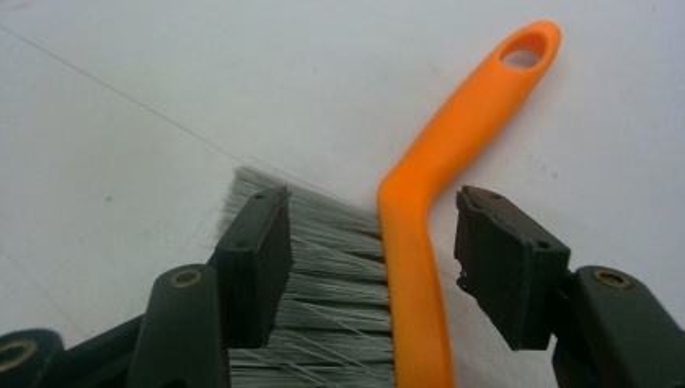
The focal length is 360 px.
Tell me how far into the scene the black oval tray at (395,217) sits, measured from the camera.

I can't spot any black oval tray.

Give a pixel on the brush, and its distance along the optical axis in millimeters.

(410,220), 113 mm

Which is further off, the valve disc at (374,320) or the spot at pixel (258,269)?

The camera can't see the valve disc from here.

